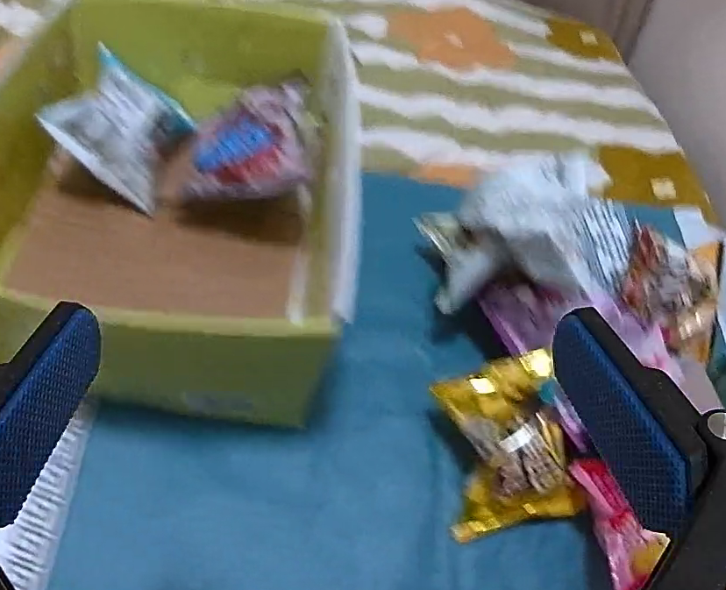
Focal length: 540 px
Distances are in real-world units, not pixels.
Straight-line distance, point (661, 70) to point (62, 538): 153cm.
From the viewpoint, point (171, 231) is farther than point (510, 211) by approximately 8cm.
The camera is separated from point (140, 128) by 37cm.
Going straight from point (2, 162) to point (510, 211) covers 35cm.
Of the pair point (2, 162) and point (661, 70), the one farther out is point (661, 70).
